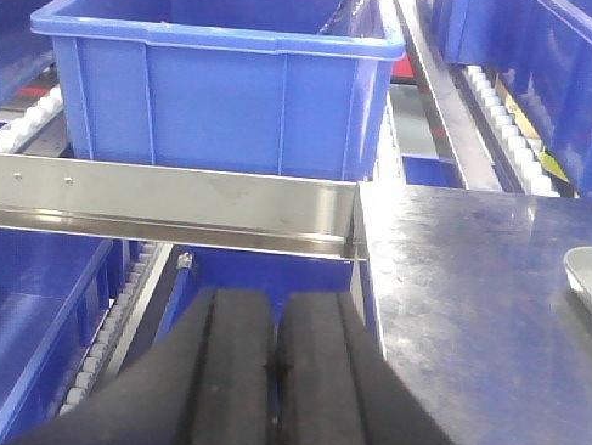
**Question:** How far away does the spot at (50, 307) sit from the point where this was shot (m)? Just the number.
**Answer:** 1.253

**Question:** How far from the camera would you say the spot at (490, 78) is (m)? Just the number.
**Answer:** 0.985

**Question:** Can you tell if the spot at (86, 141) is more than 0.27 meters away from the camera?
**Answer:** Yes

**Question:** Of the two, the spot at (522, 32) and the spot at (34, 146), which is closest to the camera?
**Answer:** spot at (34, 146)

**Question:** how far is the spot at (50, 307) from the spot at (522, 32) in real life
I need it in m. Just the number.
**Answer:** 1.024

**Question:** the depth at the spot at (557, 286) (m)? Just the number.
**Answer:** 0.455

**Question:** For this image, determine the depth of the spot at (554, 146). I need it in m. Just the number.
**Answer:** 0.730

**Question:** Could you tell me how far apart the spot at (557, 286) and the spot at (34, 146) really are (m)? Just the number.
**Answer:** 0.538

